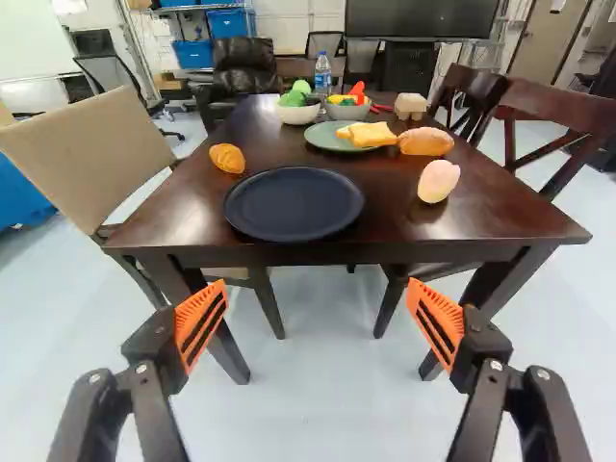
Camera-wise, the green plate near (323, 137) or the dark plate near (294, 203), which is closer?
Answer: The dark plate is in front.
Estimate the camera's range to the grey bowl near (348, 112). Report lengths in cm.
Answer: 76.5 cm or so.
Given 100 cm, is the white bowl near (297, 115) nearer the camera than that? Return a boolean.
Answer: true
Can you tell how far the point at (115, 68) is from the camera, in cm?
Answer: 198.3 cm or so.
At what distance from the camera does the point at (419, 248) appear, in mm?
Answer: Roughly 370 mm.
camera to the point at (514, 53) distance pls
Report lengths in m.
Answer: I'd say 3.362 m.
